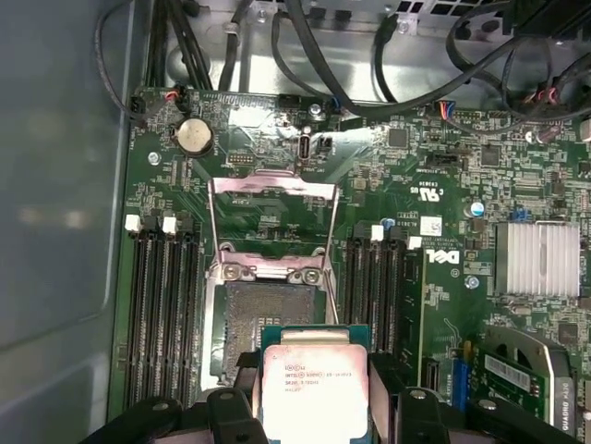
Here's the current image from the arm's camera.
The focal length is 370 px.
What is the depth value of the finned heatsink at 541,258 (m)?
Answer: 0.214 m
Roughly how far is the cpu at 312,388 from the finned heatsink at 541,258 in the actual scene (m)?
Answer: 0.162 m
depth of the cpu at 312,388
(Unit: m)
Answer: 0.144 m
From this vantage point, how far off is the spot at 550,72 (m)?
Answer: 0.215 m
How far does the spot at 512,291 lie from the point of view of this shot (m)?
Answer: 0.211 m
